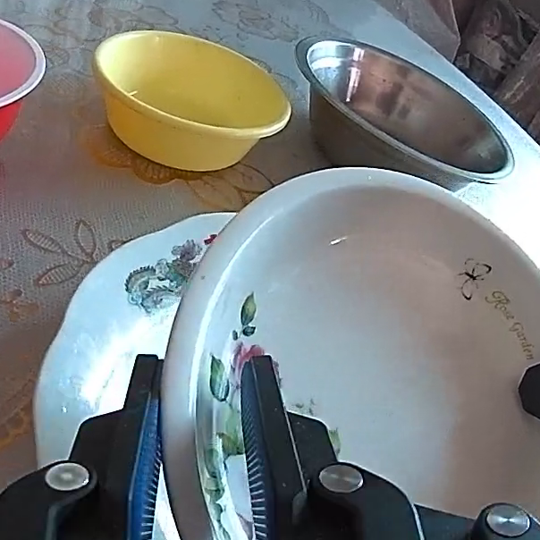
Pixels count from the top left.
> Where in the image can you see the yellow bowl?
(190, 98)
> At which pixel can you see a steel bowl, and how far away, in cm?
(400, 112), 40.5 cm
